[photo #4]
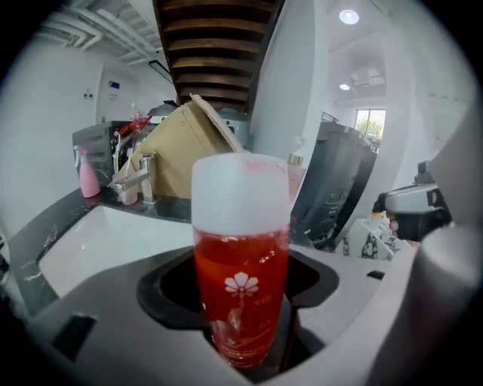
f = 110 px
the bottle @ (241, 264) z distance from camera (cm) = 6.7
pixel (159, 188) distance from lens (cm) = 36.6
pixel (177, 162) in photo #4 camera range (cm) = 31.9
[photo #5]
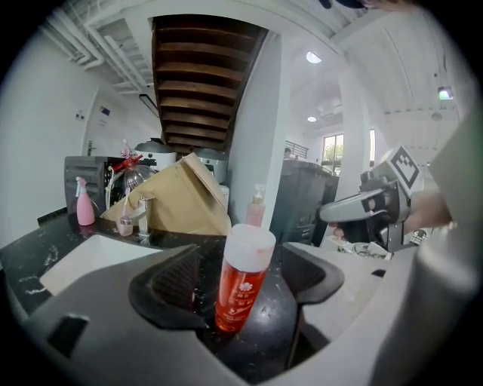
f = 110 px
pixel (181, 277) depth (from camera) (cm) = 6.0
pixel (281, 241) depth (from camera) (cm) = 90.2
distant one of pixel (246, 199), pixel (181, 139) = pixel (181, 139)
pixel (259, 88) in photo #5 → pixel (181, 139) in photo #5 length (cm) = 181.1
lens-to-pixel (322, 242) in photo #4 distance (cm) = 87.2
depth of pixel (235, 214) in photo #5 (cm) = 146.0
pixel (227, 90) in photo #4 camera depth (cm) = 159.1
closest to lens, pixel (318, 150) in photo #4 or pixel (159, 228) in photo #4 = pixel (159, 228) in photo #4
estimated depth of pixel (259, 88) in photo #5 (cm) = 108.4
